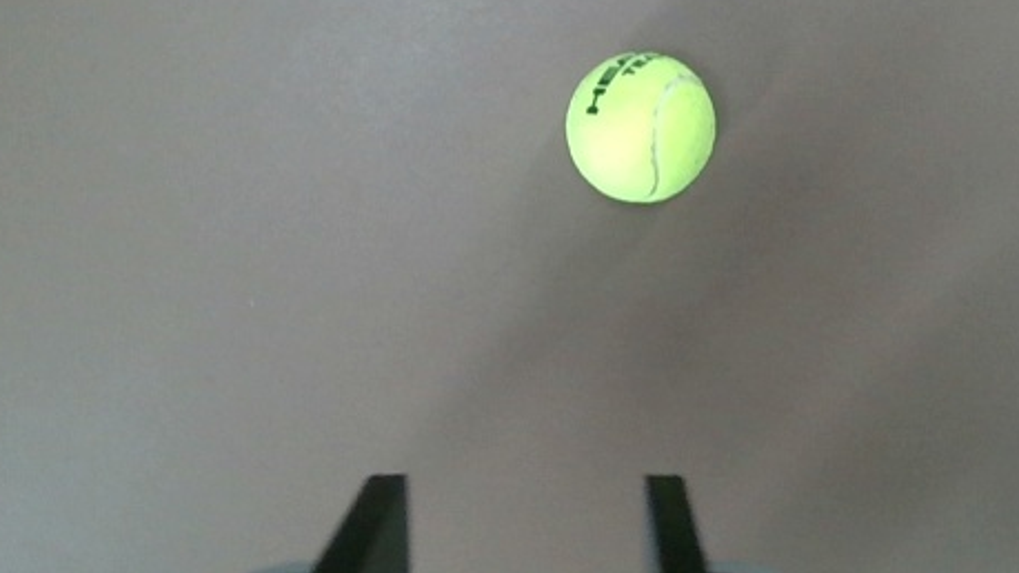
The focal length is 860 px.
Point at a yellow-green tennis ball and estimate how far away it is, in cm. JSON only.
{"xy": [642, 107], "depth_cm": 35.2}
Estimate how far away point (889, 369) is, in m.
0.435
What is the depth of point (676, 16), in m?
0.400
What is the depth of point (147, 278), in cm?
41.7
